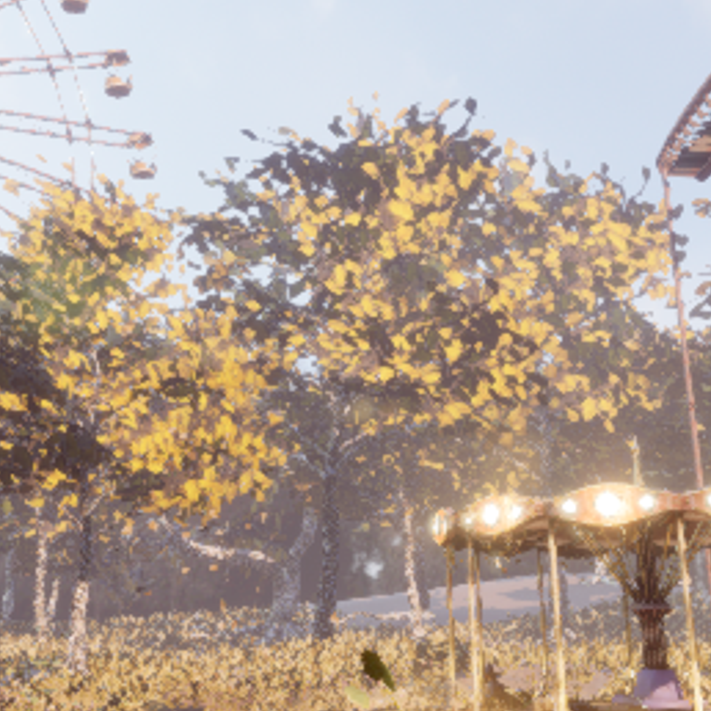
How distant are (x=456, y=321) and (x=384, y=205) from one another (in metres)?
8.07

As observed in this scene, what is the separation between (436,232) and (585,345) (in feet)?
50.9

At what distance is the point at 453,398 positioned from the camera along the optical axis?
48.3 metres

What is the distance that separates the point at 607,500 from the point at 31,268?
26826 millimetres

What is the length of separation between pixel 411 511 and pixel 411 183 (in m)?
30.8

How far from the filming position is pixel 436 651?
3543 centimetres

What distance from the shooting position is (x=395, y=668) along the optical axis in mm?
34022

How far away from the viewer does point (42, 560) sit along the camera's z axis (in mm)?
68031

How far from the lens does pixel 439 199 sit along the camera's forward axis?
164ft

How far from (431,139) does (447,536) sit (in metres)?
36.1

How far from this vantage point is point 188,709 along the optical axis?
30761 mm

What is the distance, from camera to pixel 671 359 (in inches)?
2453

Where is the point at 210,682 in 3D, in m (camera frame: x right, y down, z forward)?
(-5.75, 12.79, 33.75)

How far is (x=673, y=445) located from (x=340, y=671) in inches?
1157

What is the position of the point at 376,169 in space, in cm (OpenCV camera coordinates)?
(89, -948, 4572)

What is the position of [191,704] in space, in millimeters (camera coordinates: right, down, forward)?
(-6010, 12629, 31141)

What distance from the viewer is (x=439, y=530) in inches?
655

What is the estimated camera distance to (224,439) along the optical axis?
33601 millimetres
